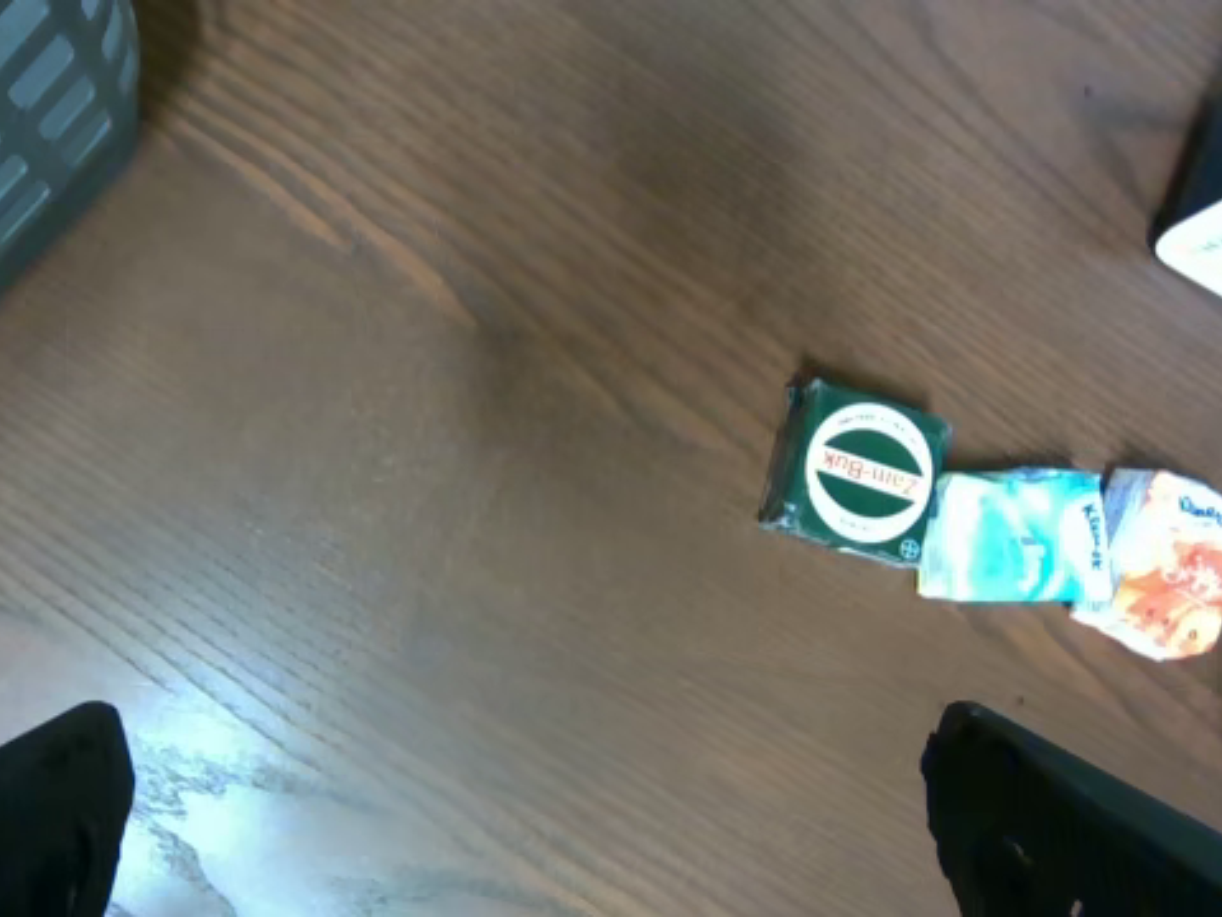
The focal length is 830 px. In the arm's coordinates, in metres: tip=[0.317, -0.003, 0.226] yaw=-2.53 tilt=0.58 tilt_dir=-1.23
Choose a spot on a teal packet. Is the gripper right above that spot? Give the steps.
Teal packet: pixel (1011, 538)
Going straight down, the gripper lands at: (413, 605)
Error right in the picture ≈ 0.238 m
Error up in the picture ≈ 0.027 m
Picture right, in the arm's axes = (cos(yaw), sin(yaw)) = (cos(-2.53), sin(-2.53)) = (-0.819, -0.574)
Picture up, in the arm's axes = (-sin(yaw), cos(yaw)) = (0.574, -0.819)
Move = error right × picture right + error up × picture up = 0.238 × (-0.819, -0.574) + 0.027 × (0.574, -0.819) = (-0.179, -0.159) m
New position = tip + move = (0.317, -0.003) + (-0.179, -0.159) = (0.138, -0.162) m
Distance to move = √((-0.179)² + (-0.159)²) = 0.239 m
Lined up (within 0.02 m)? 0.239 ≥ 0.02, so no
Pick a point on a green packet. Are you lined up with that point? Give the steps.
Green packet: pixel (859, 477)
Going straight down, the gripper lands at: (413, 605)
Error right in the picture ≈ 0.174 m
Error up in the picture ≈ 0.051 m
Picture right, in the arm's axes = (cos(yaw), sin(yaw)) = (cos(-2.53), sin(-2.53)) = (-0.819, -0.574)
Picture up, in the arm's axes = (-sin(yaw), cos(yaw)) = (0.574, -0.819)
Move = error right × picture right + error up × picture up = 0.174 × (-0.819, -0.574) + 0.051 × (0.574, -0.819) = (-0.113, -0.142) m
New position = tip + move = (0.317, -0.003) + (-0.113, -0.142) = (0.204, -0.145) m
Distance to move = √((-0.113)² + (-0.142)²) = 0.181 m
Lined up (within 0.02 m)? 0.181 ≥ 0.02, so no
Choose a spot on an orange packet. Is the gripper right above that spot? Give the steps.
Orange packet: pixel (1174, 561)
Going straight down, the gripper lands at: (413, 605)
Error right in the picture ≈ 0.313 m
Error up in the picture ≈ 0.019 m
Picture right, in the arm's axes = (cos(yaw), sin(yaw)) = (cos(-2.53), sin(-2.53)) = (-0.819, -0.574)
Picture up, in the arm's axes = (-sin(yaw), cos(yaw)) = (0.574, -0.819)
Move = error right × picture right + error up × picture up = 0.313 × (-0.819, -0.574) + 0.019 × (0.574, -0.819) = (-0.245, -0.195) m
New position = tip + move = (0.317, -0.003) + (-0.245, -0.195) = (0.072, -0.198) m
Distance to move = √((-0.245)² + (-0.195)²) = 0.313 m
Lined up (within 0.02 m)? 0.313 ≥ 0.02, so no
